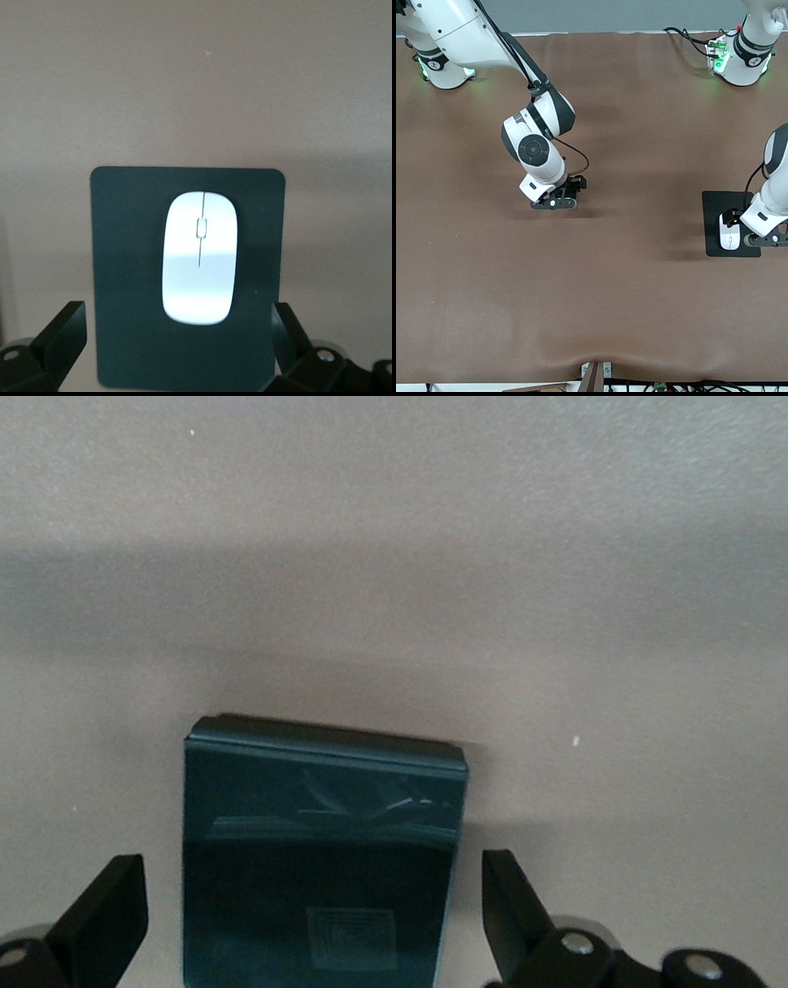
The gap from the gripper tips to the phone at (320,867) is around 2 cm.
